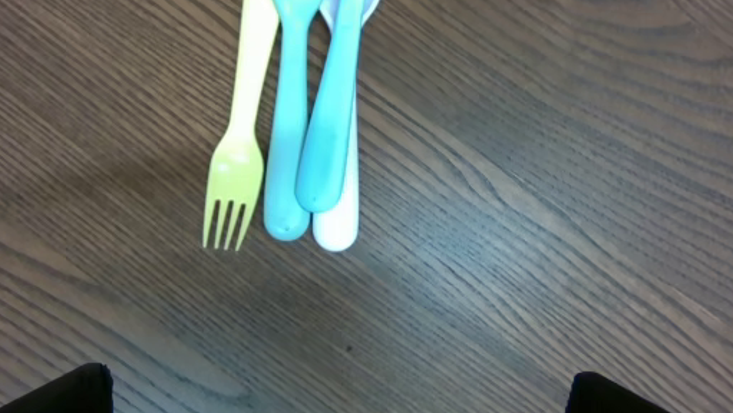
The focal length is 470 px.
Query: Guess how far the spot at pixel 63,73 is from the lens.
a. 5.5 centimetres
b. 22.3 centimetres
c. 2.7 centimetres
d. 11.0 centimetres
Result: b.
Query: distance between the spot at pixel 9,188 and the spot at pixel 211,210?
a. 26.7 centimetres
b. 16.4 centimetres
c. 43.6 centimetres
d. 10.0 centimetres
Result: d.
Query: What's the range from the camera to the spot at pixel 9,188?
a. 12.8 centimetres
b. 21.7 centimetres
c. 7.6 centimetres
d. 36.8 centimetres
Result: b.
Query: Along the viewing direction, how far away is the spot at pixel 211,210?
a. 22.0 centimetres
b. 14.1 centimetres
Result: a.
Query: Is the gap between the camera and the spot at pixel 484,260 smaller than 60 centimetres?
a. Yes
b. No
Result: a.
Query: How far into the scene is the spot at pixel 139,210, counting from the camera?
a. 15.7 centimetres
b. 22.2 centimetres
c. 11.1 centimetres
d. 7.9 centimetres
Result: b.
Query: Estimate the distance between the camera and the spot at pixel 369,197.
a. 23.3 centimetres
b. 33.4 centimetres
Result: a.
